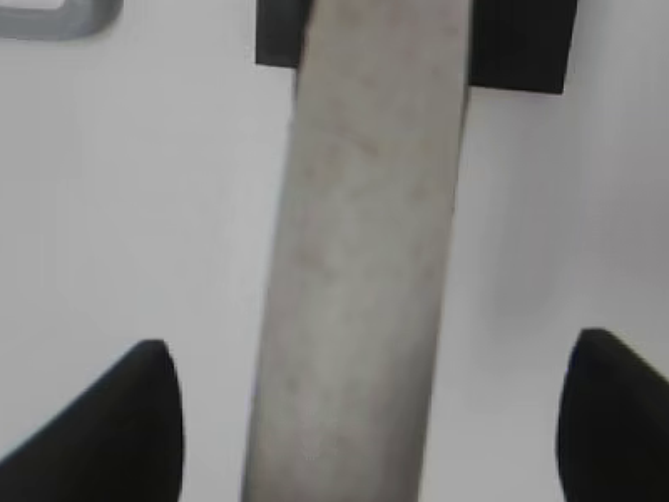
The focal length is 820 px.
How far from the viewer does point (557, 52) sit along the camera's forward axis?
0.655 ft

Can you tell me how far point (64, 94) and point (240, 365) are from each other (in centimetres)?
9.2

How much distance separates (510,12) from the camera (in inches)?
7.76

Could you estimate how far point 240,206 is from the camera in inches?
9.06

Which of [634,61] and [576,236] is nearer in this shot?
[634,61]

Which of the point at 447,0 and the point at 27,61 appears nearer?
the point at 447,0

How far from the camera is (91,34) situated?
215mm

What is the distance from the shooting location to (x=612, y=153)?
0.691ft

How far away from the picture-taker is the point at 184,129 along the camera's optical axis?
0.733 feet

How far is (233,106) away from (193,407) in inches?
3.80

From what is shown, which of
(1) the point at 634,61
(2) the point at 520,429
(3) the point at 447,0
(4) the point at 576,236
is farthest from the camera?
(2) the point at 520,429

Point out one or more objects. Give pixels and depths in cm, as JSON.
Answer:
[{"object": "pale knife handle", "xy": [353, 295], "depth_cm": 8.0}]

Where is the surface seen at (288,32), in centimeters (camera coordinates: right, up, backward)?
(-1.2, 5.5, -20.7)

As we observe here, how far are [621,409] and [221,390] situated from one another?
171mm

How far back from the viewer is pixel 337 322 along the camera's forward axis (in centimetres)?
8.1

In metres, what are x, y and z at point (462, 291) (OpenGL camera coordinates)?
(0.036, -0.012, -0.232)

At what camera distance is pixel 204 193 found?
0.754 feet

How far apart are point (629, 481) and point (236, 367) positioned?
6.54 inches
